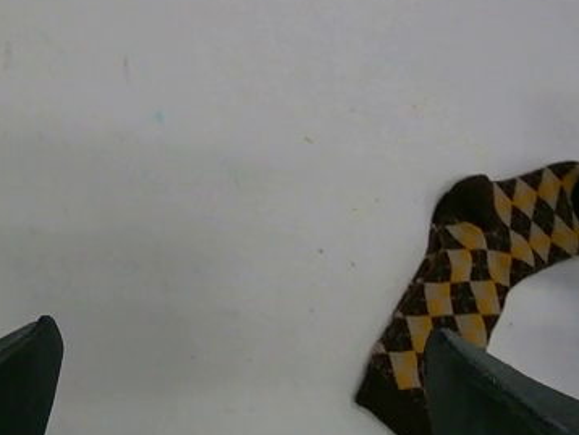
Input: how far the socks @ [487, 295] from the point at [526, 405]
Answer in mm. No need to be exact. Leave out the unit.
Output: 381
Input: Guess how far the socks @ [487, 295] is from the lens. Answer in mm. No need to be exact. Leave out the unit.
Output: 460
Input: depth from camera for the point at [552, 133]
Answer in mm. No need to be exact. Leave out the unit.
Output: 574
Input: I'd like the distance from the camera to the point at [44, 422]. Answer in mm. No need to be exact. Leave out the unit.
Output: 136
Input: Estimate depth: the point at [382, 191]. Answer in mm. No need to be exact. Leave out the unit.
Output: 448
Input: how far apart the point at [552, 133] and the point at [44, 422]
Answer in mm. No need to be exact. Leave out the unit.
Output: 537
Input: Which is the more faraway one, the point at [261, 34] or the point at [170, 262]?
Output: point at [261, 34]
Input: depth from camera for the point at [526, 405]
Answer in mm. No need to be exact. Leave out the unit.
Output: 96
